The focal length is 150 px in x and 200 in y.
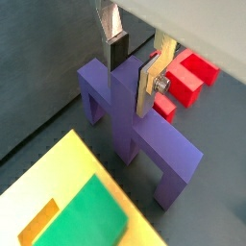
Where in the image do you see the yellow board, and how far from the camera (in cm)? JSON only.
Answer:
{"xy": [39, 192], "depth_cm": 13.9}

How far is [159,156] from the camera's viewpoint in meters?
0.148

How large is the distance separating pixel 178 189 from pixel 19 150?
222 millimetres

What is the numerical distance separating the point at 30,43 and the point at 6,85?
0.058 metres

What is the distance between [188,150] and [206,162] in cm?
9.0

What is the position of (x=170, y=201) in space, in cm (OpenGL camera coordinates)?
(5.8, -6.7, -17.2)

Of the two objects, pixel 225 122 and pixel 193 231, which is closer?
pixel 193 231

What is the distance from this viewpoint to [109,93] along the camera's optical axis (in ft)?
0.604

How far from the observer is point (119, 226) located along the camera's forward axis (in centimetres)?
10.2

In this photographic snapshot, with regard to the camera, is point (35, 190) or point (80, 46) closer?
point (35, 190)

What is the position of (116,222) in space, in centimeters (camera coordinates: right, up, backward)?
(-0.2, -5.1, -10.3)

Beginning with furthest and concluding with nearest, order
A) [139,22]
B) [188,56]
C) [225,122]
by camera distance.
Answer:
1. [139,22]
2. [188,56]
3. [225,122]

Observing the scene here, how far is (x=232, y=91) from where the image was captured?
287mm

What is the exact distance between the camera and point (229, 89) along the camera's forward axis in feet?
0.949

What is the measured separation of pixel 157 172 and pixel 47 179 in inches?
5.41

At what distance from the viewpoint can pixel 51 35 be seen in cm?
24.1

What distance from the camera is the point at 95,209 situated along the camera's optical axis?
0.349 ft

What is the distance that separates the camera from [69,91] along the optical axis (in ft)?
0.844
